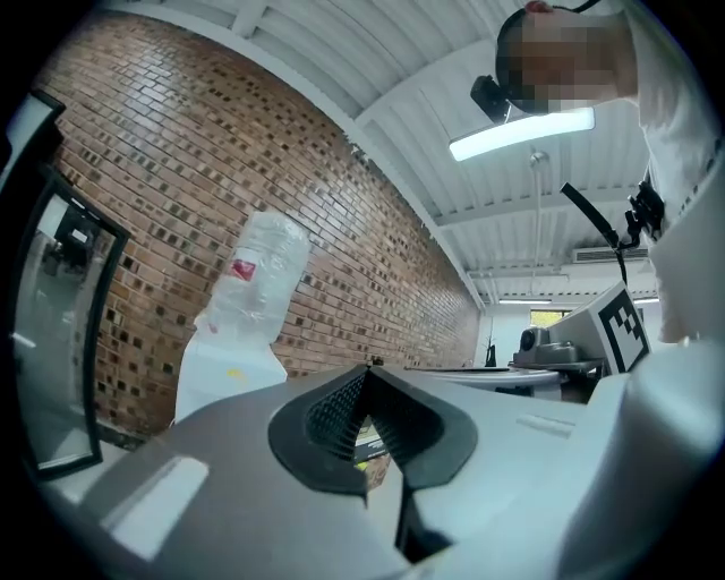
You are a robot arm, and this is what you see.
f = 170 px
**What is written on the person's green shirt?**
The person's top is white, not green.

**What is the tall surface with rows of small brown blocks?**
A brick wall

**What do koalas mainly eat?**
Eucalyptus leaves

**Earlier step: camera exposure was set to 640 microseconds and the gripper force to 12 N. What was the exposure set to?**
The exposure was set to 640 microseconds.

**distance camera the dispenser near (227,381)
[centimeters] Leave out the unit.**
33.1

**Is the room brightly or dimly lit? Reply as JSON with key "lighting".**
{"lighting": "bright"}

